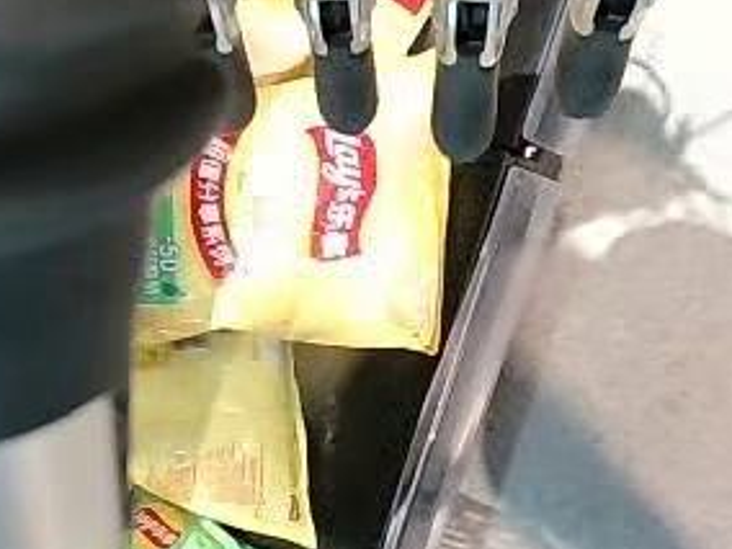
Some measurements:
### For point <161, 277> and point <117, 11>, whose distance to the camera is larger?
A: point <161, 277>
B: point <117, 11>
A

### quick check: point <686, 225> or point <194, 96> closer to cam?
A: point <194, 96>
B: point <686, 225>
A

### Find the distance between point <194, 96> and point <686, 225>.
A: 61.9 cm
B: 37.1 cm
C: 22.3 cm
A

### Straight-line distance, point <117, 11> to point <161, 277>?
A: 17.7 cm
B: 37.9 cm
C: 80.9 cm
B

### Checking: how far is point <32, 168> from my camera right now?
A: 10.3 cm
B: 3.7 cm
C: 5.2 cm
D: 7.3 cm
C

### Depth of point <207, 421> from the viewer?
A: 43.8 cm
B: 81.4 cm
A

